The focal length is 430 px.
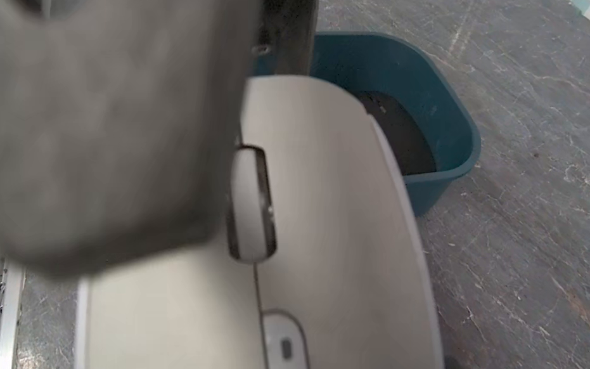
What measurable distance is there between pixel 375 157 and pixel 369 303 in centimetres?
2.6

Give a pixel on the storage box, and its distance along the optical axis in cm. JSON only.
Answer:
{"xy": [398, 77], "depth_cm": 41.3}

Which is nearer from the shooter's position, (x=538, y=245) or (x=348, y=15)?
(x=538, y=245)

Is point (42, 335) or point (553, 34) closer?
point (42, 335)

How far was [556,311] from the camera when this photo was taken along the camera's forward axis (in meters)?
0.324

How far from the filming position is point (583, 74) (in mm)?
530

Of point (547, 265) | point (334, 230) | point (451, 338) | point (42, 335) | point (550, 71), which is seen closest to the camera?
point (334, 230)

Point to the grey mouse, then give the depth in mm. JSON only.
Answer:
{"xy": [258, 346], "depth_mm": 70}

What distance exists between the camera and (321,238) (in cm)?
7.5

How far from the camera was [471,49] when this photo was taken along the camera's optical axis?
1.748ft

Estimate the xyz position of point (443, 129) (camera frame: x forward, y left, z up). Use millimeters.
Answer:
(369, -127, 45)

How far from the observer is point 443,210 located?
366 millimetres

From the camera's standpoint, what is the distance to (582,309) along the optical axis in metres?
0.329

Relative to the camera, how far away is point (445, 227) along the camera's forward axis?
0.355 meters

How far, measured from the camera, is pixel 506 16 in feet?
1.964

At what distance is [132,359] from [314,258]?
0.034m

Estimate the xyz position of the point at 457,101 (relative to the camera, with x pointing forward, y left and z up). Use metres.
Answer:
(0.353, -0.133, 0.065)

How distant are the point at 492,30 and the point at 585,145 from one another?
19.8 centimetres

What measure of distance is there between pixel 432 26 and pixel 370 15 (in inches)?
3.27
